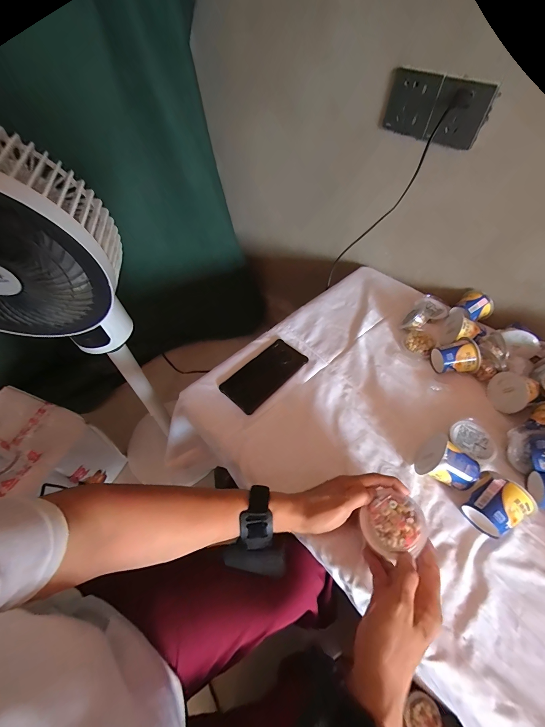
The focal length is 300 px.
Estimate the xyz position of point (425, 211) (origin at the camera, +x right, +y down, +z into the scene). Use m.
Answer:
(0.325, -0.323, 0.633)

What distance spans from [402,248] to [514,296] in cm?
25.0

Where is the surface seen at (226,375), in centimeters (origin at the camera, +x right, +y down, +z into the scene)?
(-8.2, 2.2, 52.5)

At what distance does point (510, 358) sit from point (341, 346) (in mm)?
310

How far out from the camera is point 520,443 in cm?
44.0

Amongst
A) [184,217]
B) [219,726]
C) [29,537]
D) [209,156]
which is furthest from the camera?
[184,217]

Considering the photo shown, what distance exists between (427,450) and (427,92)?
2.027ft

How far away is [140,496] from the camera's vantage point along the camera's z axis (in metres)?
0.304

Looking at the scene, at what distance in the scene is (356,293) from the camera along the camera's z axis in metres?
0.711

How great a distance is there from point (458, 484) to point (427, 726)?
545 mm

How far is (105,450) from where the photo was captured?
779 mm

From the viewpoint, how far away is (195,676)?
0.368 meters

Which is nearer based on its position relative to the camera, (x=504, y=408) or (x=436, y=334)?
(x=504, y=408)

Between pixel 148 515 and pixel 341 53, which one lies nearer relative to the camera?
pixel 148 515

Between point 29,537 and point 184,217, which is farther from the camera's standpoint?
point 184,217

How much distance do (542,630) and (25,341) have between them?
126.9 centimetres

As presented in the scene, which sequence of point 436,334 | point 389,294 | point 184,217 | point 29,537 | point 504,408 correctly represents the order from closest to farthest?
1. point 29,537
2. point 504,408
3. point 436,334
4. point 389,294
5. point 184,217

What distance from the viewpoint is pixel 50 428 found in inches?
28.73

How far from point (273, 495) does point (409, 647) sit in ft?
0.570

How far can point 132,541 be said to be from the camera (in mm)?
288

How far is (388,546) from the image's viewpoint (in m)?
0.307

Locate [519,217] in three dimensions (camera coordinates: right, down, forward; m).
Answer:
(0.479, -0.283, 0.577)

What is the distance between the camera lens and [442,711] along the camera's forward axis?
590 mm
